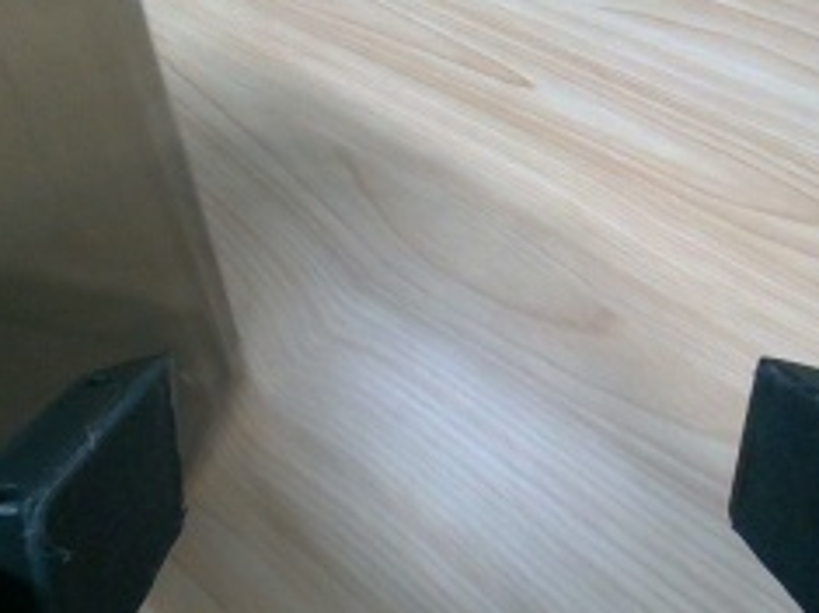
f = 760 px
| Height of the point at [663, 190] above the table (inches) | 0.0 |
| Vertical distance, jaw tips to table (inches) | 2.0 |
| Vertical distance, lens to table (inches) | 5.8 |
